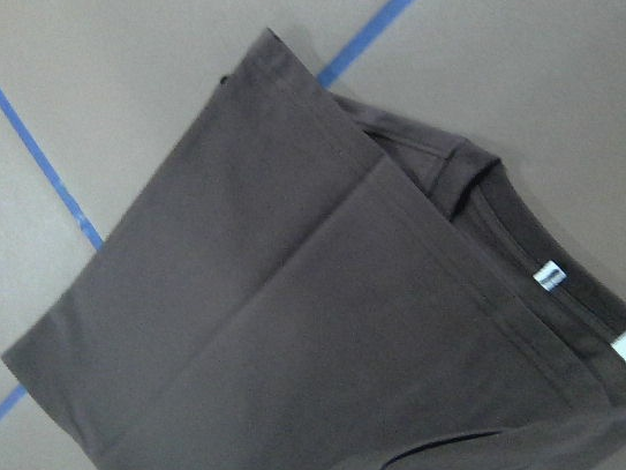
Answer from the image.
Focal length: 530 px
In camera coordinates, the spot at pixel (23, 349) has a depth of 44.7 cm.
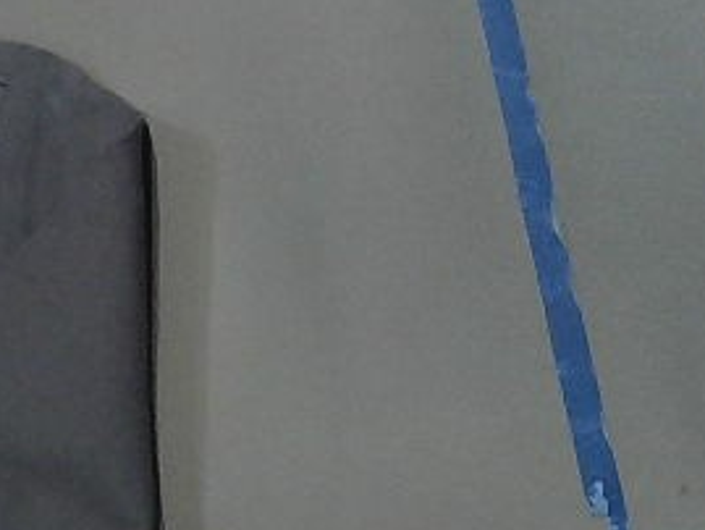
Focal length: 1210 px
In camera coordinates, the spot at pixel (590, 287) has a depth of 32.5 cm.
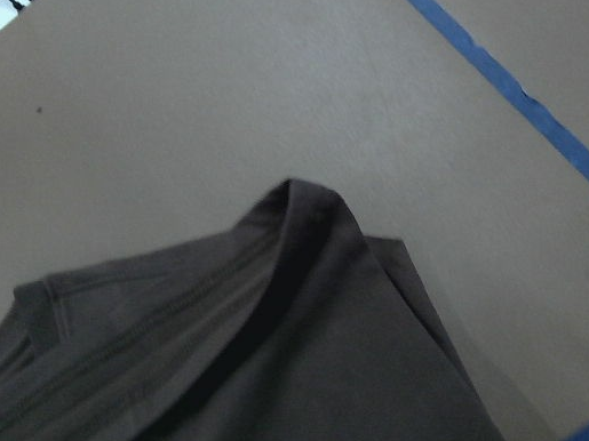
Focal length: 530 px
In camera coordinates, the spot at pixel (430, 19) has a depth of 27.8 cm.
